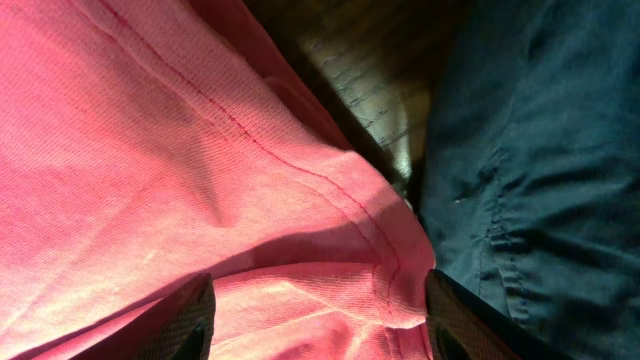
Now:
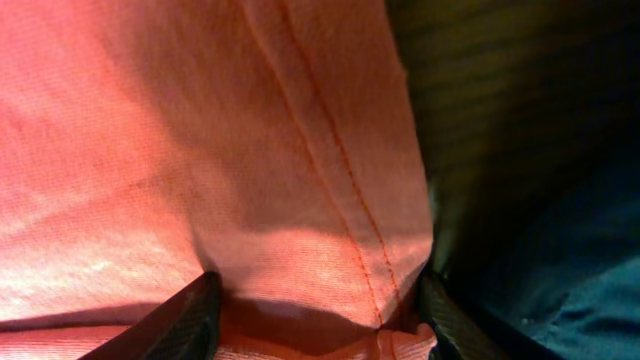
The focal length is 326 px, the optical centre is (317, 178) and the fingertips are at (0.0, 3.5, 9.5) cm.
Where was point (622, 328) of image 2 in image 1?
[552, 181]
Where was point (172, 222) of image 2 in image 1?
[176, 206]
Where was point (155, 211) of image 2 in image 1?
[162, 203]
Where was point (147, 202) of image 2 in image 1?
[154, 199]
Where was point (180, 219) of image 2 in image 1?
[181, 203]
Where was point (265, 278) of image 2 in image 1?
[255, 231]
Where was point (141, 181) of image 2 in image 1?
[144, 186]
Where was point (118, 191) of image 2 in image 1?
[134, 198]
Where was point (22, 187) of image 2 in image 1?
[79, 216]
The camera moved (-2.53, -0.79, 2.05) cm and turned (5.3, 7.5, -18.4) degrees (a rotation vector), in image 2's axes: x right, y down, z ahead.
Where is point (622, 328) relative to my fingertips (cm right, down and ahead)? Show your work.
Same point in image 1: (552, 181)
Lens distortion: small
Without the rotation = (552, 181) rotated by (-5.3, -7.5, 18.4) degrees = (479, 272)
Disparity in x = 479 - 622 = -143 px
Pixels from centre = 479 - 317 = 162 px
Depth = (focal length * move right - pixels from centre * move ahead) / disparity = (326 * (-2.53) - 162 * 2.05) / (-143) = (-824.78 - 332.1) / (-143) = -1156.88 / (-143) = 8.1 cm
Right of the camera = (x - centre x) * depth / focal length = (622 - 317) * 8.1 / 326 = 7.6 cm
Down from the camera = (y - centre y) * depth / focal length = (328 - 178) * 8.1 / 326 = 3.7 cm
Offset = (right, down, depth) - fingertips = (7.6, 3.7, 8.1) - (0.0, 3.5, 9.5) = (7.6, 0.2, -1.4) cm
Would the fingertips close on that exact spot? no
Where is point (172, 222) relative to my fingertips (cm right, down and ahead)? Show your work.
Same point in image 1: (176, 206)
Lens distortion: small
Without the rotation = (176, 206) rotated by (-5.3, -7.5, 18.4) degrees = (115, 182)
Disparity in x = 115 - 172 = -57 px
Pixels from centre = 115 - 317 = -202 px
Depth = (focal length * move right - pixels from centre * move ahead) / disparity = (326 * (-2.53) - (-202) * 2.05) / (-57) = (-824.78 - (-414.1)) / (-57) = -410.68 / (-57) = 7.2 cm
Right of the camera = (x - centre x) * depth / focal length = (172 - 317) * 7.2 / 326 = -3.2 cm
Down from the camera = (y - centre y) * depth / focal length = (222 - 178) * 7.2 / 326 = 1.0 cm
Offset = (right, down, depth) - fingertips = (-3.2, 1.0, 7.2) - (0.0, 3.5, 9.5) = (-3.2, -2.5, -2.3) cm
Would the fingertips close on that exact spot? no
